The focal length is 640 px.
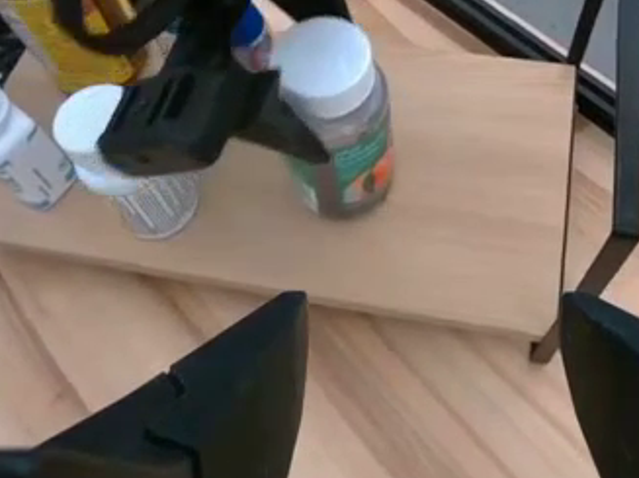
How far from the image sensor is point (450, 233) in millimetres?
377

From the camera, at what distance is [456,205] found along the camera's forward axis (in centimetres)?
38.5

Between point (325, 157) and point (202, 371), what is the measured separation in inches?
10.10

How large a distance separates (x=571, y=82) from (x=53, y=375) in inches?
15.27

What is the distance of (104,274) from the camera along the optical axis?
451 millimetres

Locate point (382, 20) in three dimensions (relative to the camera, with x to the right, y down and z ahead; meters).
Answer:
(0.053, -0.183, 0.522)

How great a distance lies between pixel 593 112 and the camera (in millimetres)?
442

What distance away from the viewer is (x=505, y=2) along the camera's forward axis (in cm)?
164.3

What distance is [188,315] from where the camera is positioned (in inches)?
16.85

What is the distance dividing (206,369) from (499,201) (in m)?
0.331

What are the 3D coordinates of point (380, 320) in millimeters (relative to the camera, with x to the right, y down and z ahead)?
(39, 52, 407)

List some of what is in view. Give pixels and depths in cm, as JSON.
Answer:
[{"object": "green label", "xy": [356, 160], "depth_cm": 33.7}]

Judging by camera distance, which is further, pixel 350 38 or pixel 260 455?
pixel 350 38

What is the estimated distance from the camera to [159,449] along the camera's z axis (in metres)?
0.060

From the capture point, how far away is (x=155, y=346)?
0.422 metres

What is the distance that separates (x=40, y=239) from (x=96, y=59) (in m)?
0.121

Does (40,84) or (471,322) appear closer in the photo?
(471,322)

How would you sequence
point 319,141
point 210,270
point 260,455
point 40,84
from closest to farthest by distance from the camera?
point 260,455 < point 319,141 < point 210,270 < point 40,84
